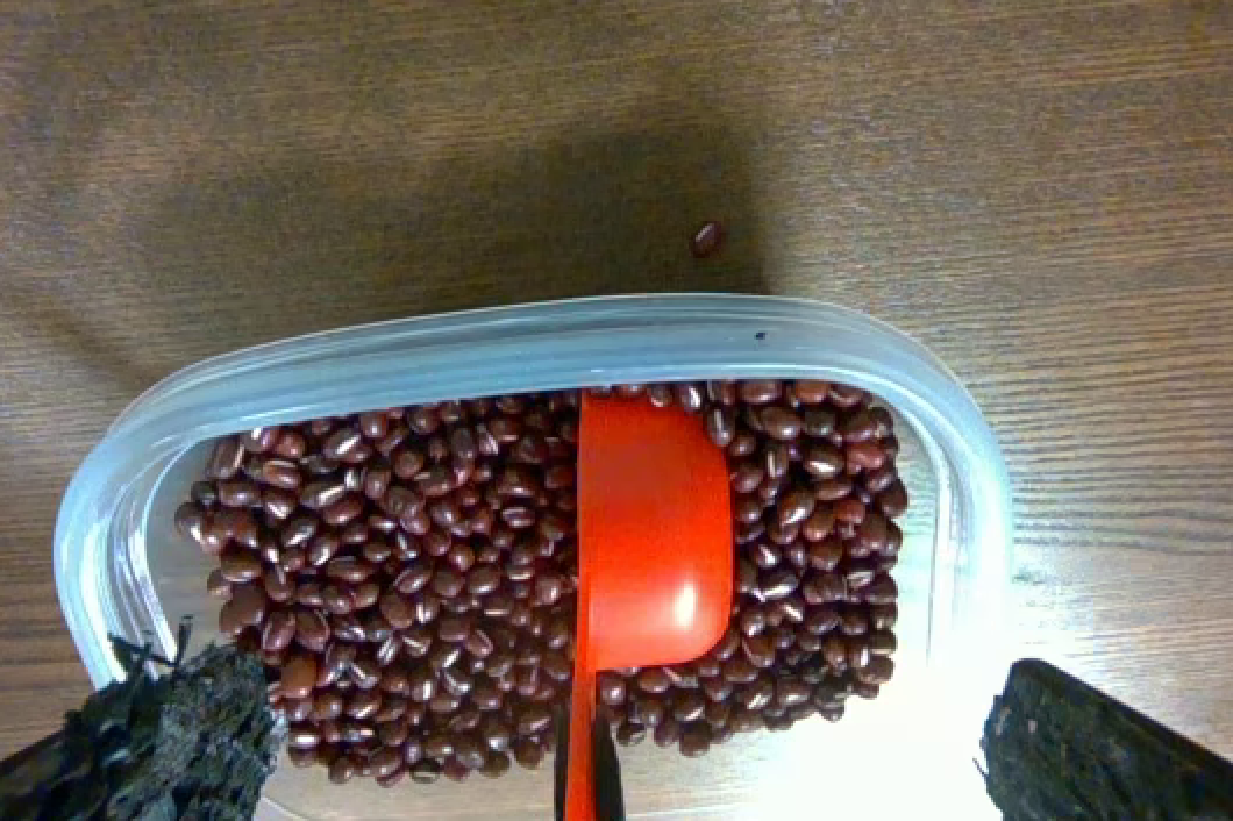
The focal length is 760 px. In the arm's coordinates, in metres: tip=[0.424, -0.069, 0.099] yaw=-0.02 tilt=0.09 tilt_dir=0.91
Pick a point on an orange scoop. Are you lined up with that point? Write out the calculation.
Orange scoop: pixel (654, 477)
Spot straight below the gripper: (628, 524)
Gap right in the image ≈ 0.005 m
Gap up in the image ≈ 0.007 m
Image right, in the arm's axes = (cos(yaw), sin(yaw)) = (cos(-0.02), sin(-0.02)) = (1.000, -0.020)
Image up, in the arm's axes = (-sin(yaw), cos(yaw)) = (0.020, 1.000)
Move = gap right · image right + gap up · image up = 0.005 · (1.000, -0.020) + 0.007 · (0.020, 1.000) = (0.005, 0.007) m
New position = tip + move = (0.424, -0.069) + (0.005, 0.007) = (0.429, -0.062) m
Length of the move = √(0.005² + 0.007²) = 0.009 m
Lined up (within 0.02 m)? 0.009 < 0.02, so yes
